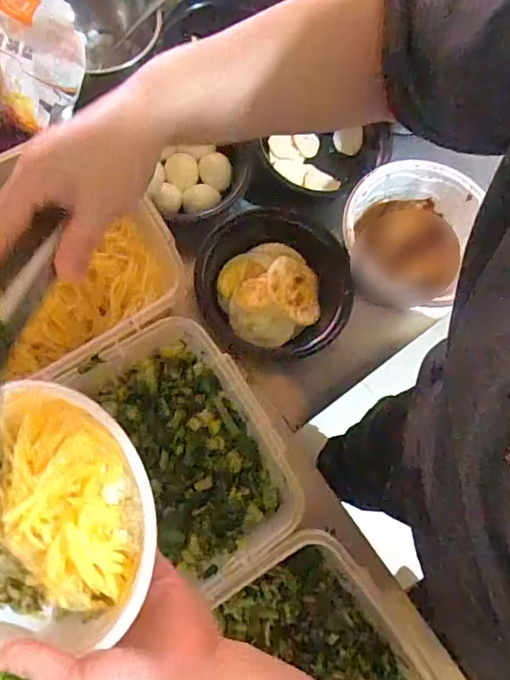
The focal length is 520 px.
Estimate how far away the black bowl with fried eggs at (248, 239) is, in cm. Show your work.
Endpoints: (193, 285), (354, 285)
Real size ~ 18.0 cm
Apparent size = 354 - 193 = 161 px
Depth = focal length * real size / apparent size = 520 * 18.0 / 161 = 58.1 cm
